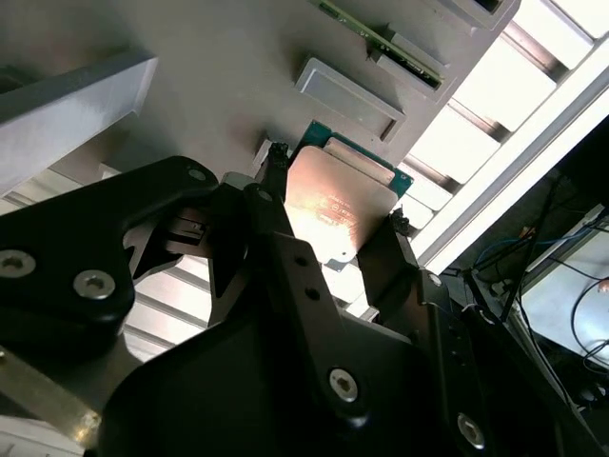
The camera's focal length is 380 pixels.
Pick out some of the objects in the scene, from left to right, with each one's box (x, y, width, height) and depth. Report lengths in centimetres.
silver metal bar: [0, 51, 157, 146], 12.1 cm
silver metal bar: [0, 347, 101, 102], 5.8 cm
silver metal bar: [4, 191, 32, 18], 24.8 cm
silver metal bar: [164, 265, 46, 27], 28.0 cm
gray metal block: [296, 57, 109, 84], 18.5 cm
green memory module: [308, 0, 134, 89], 16.9 cm
silver metal bar: [403, 155, 52, 34], 23.5 cm
silver metal bar: [413, 42, 196, 229], 23.0 cm
silver metal bar: [447, 99, 63, 44], 21.5 cm
silver metal bar: [501, 22, 67, 61], 19.2 cm
silver metal bar: [526, 205, 78, 67], 90.5 cm

